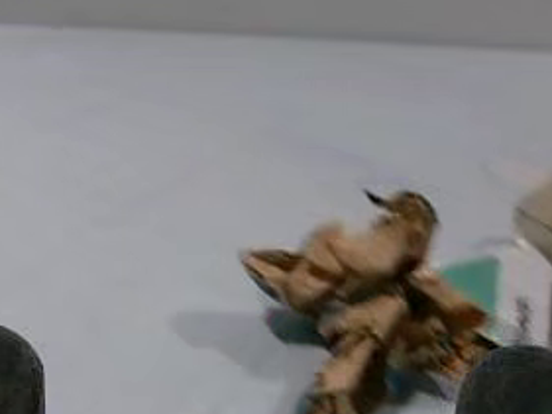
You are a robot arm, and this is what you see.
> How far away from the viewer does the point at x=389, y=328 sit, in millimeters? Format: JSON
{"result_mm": 267}
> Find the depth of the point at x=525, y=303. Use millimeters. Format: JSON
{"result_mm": 339}
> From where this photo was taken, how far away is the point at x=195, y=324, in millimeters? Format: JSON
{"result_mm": 310}
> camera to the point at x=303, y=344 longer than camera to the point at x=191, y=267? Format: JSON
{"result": false}
